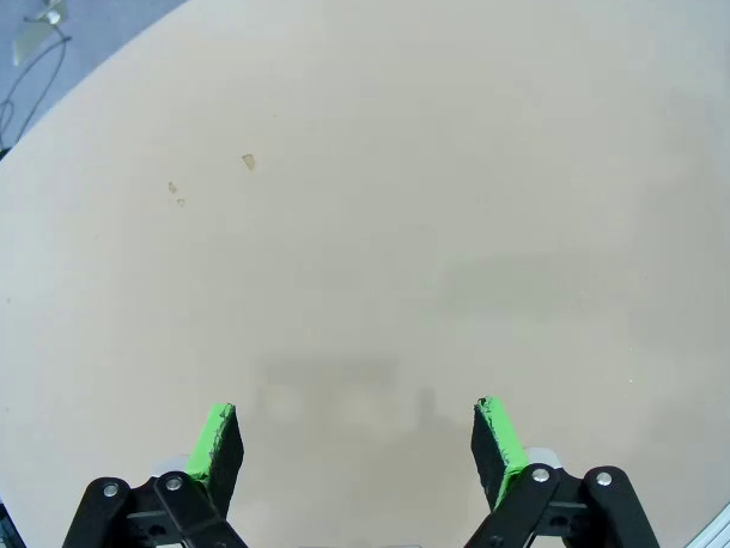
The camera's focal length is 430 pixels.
Query: Which is nearer in depth, point [137, 212] or point [432, 504]?
Result: Point [432, 504]
Query: Depth reading at point [287, 137], in centimeters?
Result: 27.3 cm
Query: Not the pixel distance, the real one: how far is point [456, 388] from point [317, 165], in centimeters?
Result: 16.0 cm
Query: Is point [498, 5] out past 20 cm from the camera? True or false?
Result: True
Query: How far off is point [671, 409] from point [137, 212], in centimeters?
Result: 39.1 cm
Query: What's the depth to point [456, 388], in centimeters?
Result: 24.2 cm
Query: how far away is point [671, 409] from the camera in this shot
Answer in centimeters.
Result: 23.3 cm
